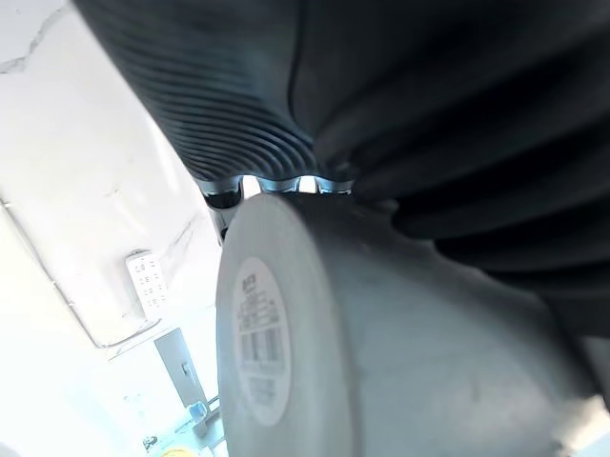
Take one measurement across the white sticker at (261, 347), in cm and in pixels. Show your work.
True span ≈ 4.7 cm
Opposite edges: (257, 258), (266, 425)
Span in the image = √((266 − 257)² + (425 − 258)²) = 167 px
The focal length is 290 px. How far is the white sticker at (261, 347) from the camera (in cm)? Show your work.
Distance from the camera = focal length × true span ÷ span in the image = 290 × 4.7 ÷ 167 = 8.2 cm
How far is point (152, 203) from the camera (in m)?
0.690
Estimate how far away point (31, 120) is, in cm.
51.9
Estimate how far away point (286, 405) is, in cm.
7.2
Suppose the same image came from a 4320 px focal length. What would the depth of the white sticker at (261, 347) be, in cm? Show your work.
Distance from the camera = focal length × true span ÷ span in the image = 4320 × 4.7 ÷ 167 = 121.6 cm
